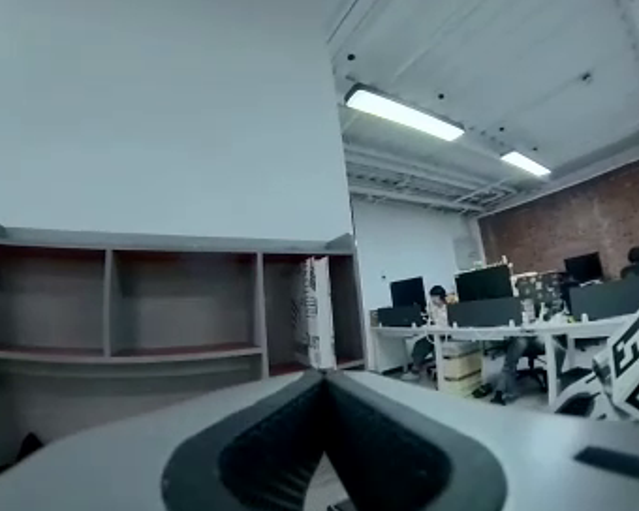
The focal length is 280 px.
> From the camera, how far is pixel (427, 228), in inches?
That's 198.2 inches.
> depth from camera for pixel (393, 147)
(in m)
Around 3.231 metres.
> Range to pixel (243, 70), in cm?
Its depth is about 83.7 centimetres.
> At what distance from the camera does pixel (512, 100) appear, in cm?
It's roughly 239.8 centimetres from the lens.
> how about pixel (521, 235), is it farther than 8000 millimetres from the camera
no
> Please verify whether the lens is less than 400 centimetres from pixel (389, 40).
yes
